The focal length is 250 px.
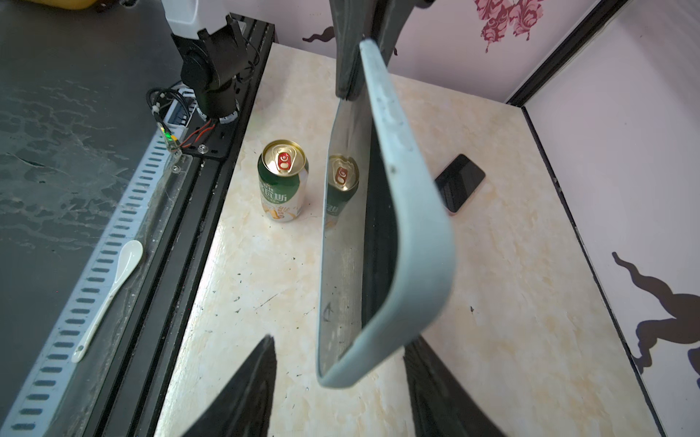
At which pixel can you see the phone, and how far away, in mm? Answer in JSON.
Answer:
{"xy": [461, 182], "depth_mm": 504}

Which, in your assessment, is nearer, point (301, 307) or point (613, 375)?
point (301, 307)

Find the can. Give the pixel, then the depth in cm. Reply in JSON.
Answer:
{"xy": [282, 177], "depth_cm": 29.7}

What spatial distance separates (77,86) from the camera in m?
0.413

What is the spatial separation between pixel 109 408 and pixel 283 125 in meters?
0.434

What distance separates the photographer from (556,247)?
496 mm

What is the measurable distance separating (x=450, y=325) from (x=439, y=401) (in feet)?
1.166

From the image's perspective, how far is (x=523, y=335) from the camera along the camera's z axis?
39.5cm

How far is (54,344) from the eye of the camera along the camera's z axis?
0.265m

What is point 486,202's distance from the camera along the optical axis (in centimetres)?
50.9

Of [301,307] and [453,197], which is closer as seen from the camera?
[301,307]

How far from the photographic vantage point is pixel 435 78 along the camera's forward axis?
2.398ft

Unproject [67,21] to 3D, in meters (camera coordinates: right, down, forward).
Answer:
(-0.527, -0.339, 0.470)

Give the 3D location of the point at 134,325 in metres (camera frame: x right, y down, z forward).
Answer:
(-0.245, 0.127, 0.290)

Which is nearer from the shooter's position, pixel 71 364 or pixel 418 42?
pixel 71 364

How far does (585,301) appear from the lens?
1.481 ft

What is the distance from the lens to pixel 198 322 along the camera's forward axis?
30.6 cm

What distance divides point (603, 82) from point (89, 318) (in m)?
1.000

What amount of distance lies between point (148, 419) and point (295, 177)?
289mm
